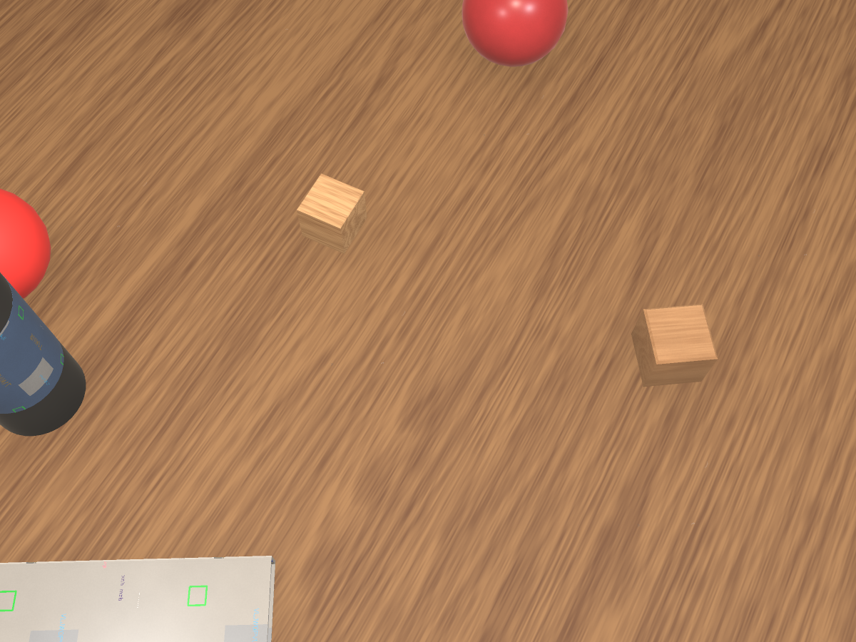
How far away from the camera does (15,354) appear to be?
1.571ft

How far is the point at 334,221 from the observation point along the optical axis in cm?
58.9

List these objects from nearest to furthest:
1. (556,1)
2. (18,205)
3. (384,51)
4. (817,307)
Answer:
1. (18,205)
2. (817,307)
3. (556,1)
4. (384,51)

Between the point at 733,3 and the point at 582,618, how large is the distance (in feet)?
1.710

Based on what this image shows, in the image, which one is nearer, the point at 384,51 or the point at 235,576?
the point at 235,576

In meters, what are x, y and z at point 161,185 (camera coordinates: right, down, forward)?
(-0.197, -0.100, 0.643)

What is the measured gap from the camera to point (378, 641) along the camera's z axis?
19.70 inches

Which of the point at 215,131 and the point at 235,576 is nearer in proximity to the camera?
the point at 235,576

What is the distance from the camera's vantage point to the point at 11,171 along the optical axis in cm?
64.8

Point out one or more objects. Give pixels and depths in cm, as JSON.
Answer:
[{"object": "block", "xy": [673, 345], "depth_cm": 54.4}]

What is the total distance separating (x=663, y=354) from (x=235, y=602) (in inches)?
11.60

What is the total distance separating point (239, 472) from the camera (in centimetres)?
54.5

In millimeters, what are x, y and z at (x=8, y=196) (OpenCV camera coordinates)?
(-271, -80, 563)

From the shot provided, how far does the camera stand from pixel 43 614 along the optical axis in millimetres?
490

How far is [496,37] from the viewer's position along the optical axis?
0.649 m

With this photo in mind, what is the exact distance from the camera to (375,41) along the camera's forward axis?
0.710 metres

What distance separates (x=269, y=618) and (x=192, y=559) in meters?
0.056

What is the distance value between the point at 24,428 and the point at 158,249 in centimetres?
15.2
